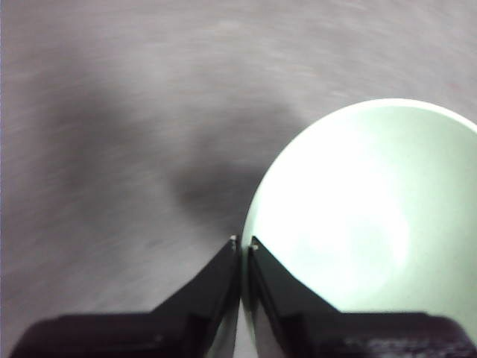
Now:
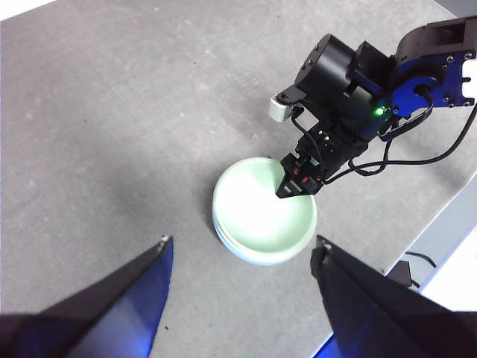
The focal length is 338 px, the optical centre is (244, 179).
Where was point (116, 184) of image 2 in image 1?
[97, 119]
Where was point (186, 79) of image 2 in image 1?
out of view
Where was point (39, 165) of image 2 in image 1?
out of view
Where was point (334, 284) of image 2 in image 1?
on the gripper
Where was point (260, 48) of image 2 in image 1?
out of view
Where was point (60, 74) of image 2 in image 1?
out of view
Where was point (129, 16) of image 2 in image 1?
out of view
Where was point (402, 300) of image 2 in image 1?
on the gripper
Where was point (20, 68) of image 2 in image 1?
out of view
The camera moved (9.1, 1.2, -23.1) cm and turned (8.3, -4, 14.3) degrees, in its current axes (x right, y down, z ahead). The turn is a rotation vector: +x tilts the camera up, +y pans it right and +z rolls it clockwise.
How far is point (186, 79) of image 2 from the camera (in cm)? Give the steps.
In image 1: out of view, so can't triangulate
Depth ≈ 63.7 cm
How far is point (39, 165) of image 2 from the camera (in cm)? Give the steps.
In image 1: out of view, so can't triangulate
Depth ≈ 52.2 cm
